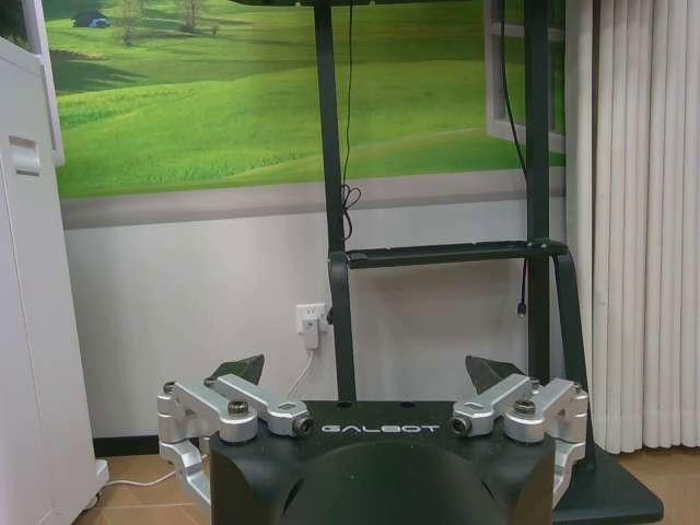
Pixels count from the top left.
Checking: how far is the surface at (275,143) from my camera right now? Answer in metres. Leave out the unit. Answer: 1.170
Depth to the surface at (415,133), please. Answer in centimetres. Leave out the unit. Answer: 116.8
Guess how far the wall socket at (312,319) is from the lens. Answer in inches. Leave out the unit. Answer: 47.4
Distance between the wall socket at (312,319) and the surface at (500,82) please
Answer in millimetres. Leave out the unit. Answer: 829
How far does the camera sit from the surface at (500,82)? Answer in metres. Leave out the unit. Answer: 1.150
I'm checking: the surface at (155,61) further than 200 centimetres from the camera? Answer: no
